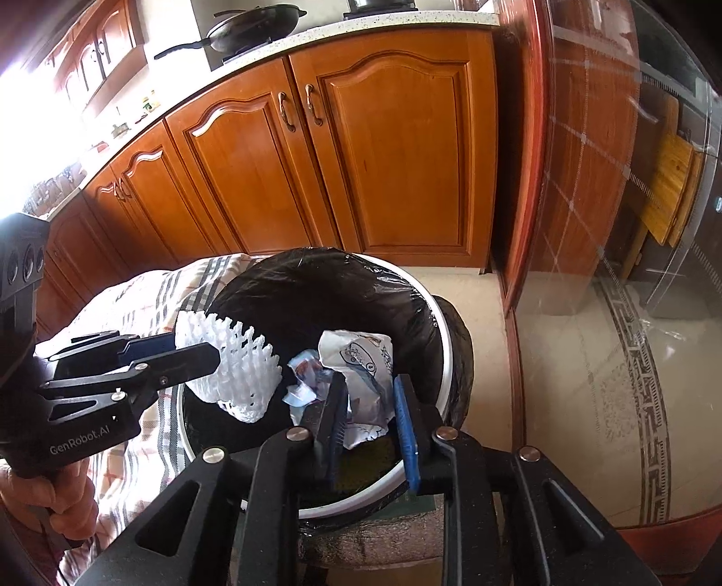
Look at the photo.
The camera is separated from the spot at (339, 319) by 249 mm.
The crumpled wrapper near (361, 370) appears at a camera distance of 142 mm.
Measured from the camera, the spot at (521, 236) is 538 mm away.
From the lens, the spot at (200, 235) is about 863 mm away.
